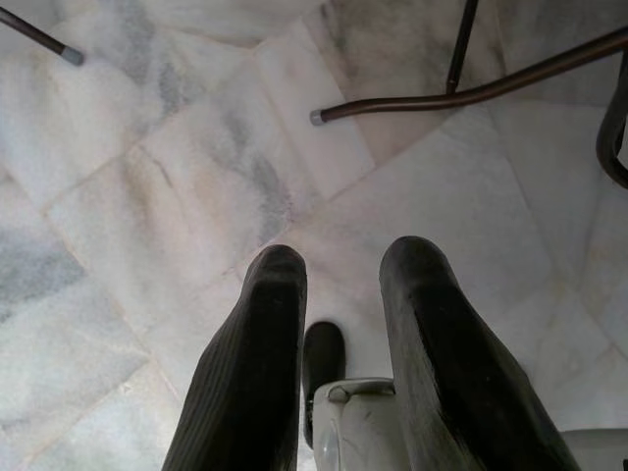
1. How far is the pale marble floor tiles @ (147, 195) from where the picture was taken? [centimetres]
The pale marble floor tiles @ (147, 195) sits about 68.4 centimetres away.
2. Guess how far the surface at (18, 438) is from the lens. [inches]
Somewhere near 25.1 inches.
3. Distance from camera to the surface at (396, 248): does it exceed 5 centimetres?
Yes
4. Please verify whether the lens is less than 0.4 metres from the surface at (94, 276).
No
